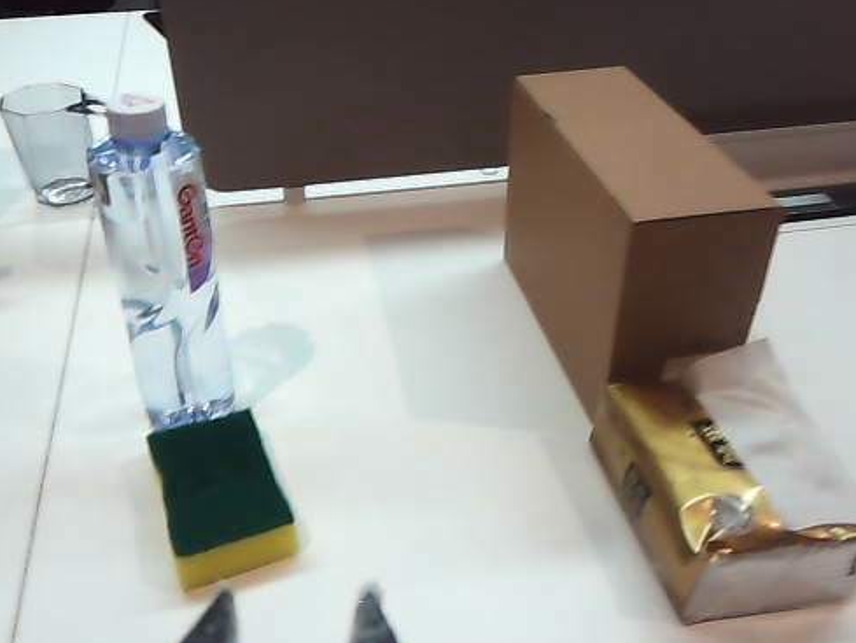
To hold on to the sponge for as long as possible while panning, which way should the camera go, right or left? left
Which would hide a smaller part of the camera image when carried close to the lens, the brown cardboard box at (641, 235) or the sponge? the sponge
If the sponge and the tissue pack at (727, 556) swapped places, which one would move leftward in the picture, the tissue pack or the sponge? the tissue pack
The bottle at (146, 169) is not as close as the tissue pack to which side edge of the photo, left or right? right
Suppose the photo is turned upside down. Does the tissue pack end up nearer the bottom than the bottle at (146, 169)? no
